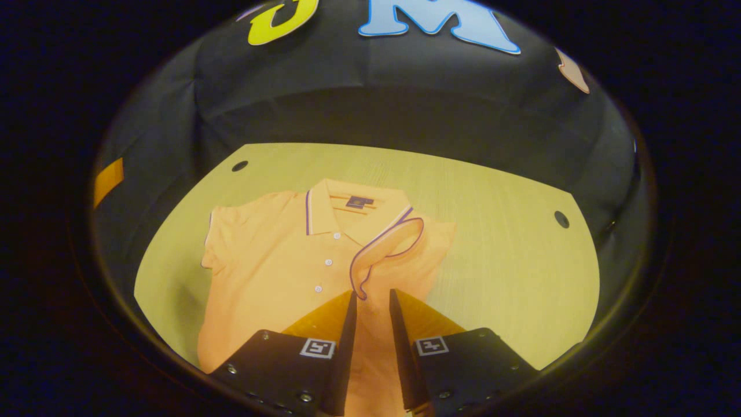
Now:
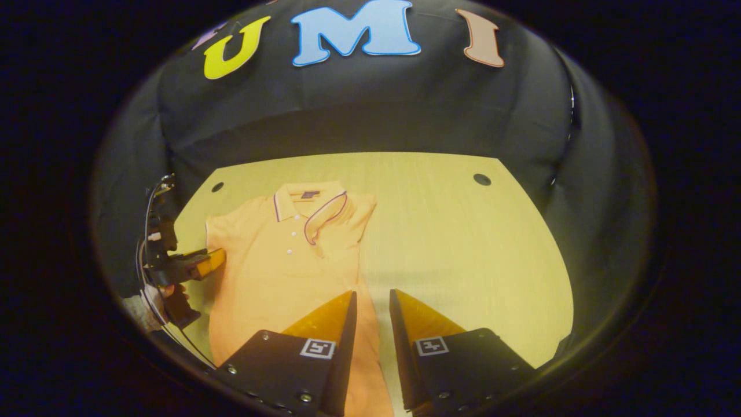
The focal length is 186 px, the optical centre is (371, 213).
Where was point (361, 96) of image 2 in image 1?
[445, 84]
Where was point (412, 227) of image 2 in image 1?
[493, 279]
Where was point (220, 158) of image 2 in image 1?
[251, 132]
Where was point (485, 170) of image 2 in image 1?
[561, 206]
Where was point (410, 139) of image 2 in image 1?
[491, 151]
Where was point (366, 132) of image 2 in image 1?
[442, 130]
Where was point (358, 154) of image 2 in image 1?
[426, 156]
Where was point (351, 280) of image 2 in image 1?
hidden
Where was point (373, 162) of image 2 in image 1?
[446, 170]
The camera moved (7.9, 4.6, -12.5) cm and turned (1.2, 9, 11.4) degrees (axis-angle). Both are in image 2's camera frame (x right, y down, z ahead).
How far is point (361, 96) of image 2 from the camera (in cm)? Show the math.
In image 1: (445, 84)
Lens distortion: too large to triangulate
Estimated depth ≈ 43.8 cm
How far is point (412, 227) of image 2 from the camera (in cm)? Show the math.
In image 1: (493, 279)
Lens distortion: too large to triangulate
Estimated depth ≈ 36.0 cm
